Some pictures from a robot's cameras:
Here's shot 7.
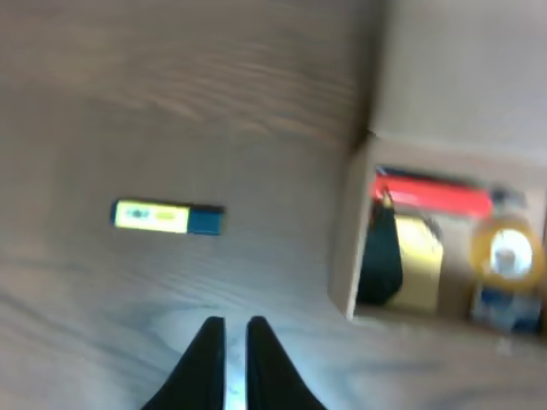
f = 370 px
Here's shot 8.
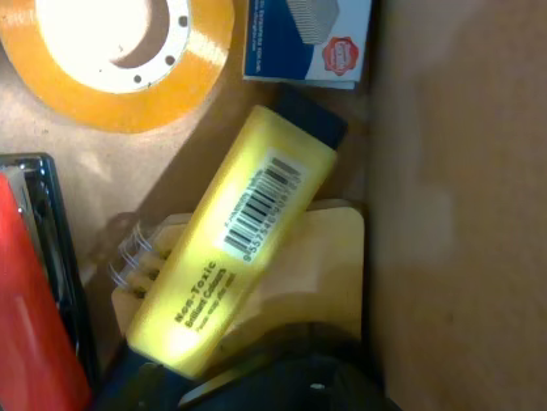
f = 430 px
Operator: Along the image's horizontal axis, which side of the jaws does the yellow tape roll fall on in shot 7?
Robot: Right
